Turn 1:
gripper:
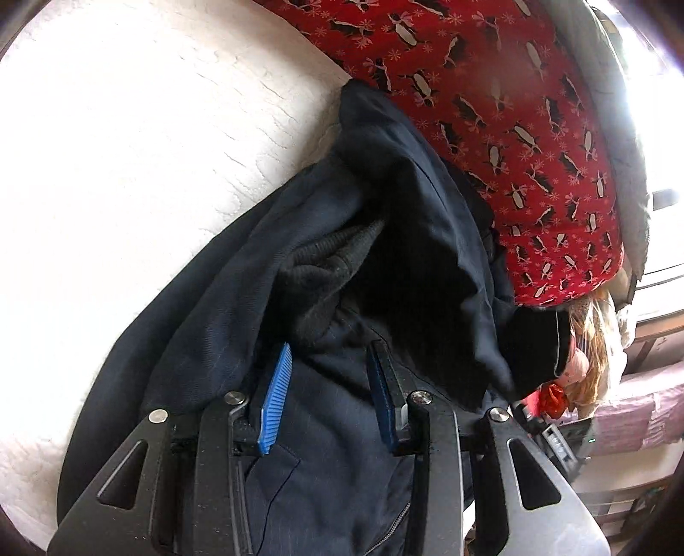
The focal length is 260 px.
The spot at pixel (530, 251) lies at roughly 41cm from the camera.
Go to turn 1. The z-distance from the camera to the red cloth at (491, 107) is 26cm.
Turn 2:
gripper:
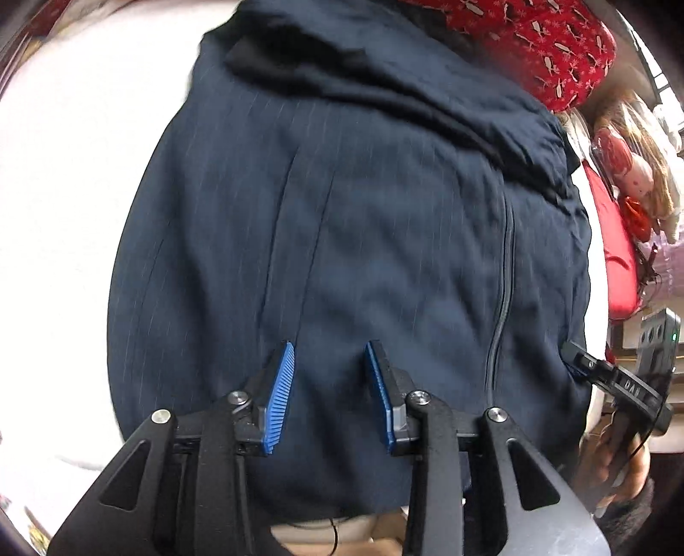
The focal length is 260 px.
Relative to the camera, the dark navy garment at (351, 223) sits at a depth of 13cm.
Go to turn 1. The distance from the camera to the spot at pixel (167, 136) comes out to 12cm.
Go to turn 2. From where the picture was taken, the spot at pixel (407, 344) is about 12cm away.
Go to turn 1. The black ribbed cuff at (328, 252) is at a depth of 13cm.
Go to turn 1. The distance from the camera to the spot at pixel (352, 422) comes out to 14cm.
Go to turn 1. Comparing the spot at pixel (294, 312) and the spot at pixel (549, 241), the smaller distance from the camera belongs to the spot at pixel (294, 312).
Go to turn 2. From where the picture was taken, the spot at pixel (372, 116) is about 15cm away.
